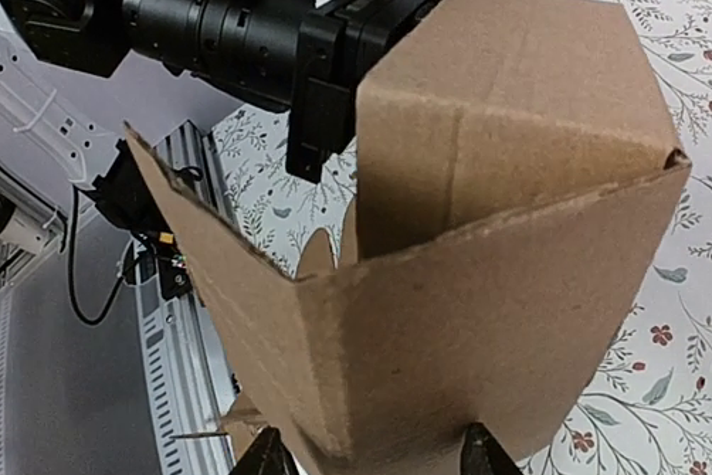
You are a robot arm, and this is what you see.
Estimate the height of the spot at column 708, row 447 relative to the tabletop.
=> 0 cm
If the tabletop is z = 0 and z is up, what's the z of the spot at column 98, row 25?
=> 31 cm
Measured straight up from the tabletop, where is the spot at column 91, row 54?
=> 30 cm
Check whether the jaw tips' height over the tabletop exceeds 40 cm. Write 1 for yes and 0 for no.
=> 0
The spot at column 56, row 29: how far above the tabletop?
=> 32 cm
